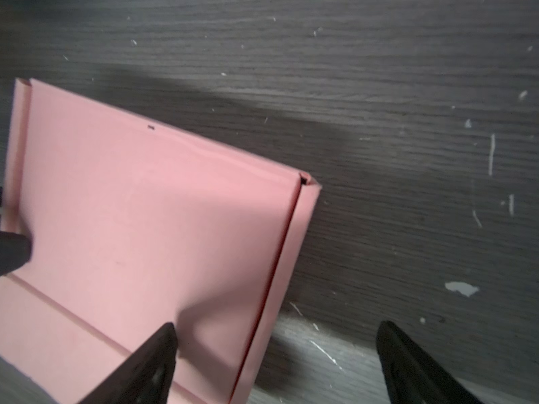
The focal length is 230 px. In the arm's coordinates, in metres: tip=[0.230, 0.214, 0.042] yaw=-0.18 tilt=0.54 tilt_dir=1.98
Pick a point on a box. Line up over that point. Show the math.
Box: pixel (164, 222)
Spot straight below the gripper: (276, 333)
Error right in the image ≈ -0.044 m
Error up in the image ≈ 0.043 m
Image right, in the arm's axes = (cos(yaw), sin(yaw)) = (cos(-0.18), sin(-0.18)) = (0.984, -0.179)
Image up, in the arm's axes = (-sin(yaw), cos(yaw)) = (0.179, 0.984)
Move = error right × image right + error up × image up = -0.044 × (0.984, -0.179) + 0.043 × (0.179, 0.984) = (-0.036, 0.050) m
Goal = tip + move = (0.230, 0.214) + (-0.036, 0.050) = (0.194, 0.264) m
Distance to move = √((-0.036)² + 0.050²) = 0.062 m
Lined up before moving (within 0.02 m)? 0.062 ≥ 0.02, so no
